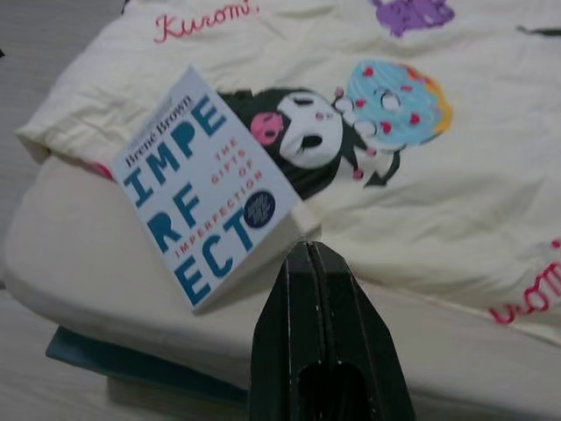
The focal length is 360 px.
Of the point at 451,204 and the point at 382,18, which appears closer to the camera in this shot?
the point at 451,204

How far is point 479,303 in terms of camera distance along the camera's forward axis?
31.5 cm

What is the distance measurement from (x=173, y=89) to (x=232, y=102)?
0.07 m

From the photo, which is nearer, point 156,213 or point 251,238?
point 251,238

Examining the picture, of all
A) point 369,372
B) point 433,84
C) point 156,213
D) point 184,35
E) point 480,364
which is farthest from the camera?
point 184,35

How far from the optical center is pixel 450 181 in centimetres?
33.1

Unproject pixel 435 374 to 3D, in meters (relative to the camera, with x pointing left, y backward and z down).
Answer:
(-0.125, -0.297, 0.135)

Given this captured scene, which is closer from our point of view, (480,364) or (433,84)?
(480,364)

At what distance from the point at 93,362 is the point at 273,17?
51.9 cm

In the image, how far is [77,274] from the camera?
350mm

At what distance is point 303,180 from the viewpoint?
0.36 m

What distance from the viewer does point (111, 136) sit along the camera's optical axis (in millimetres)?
406

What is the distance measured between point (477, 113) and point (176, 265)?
0.34 m

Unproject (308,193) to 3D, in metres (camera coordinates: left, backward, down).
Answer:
(-0.026, -0.360, -0.015)

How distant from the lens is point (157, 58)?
1.467 ft

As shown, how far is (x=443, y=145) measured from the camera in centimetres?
35.5

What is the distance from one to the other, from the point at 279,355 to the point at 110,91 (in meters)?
0.43

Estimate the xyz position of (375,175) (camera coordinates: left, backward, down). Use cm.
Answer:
(-8.9, -34.6, -3.1)

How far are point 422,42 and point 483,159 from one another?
0.660 ft

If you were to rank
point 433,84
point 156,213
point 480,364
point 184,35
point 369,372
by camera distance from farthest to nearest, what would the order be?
1. point 184,35
2. point 433,84
3. point 156,213
4. point 480,364
5. point 369,372

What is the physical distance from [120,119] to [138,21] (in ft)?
0.58

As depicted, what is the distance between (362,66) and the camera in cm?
42.7

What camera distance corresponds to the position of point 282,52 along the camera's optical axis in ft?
1.46
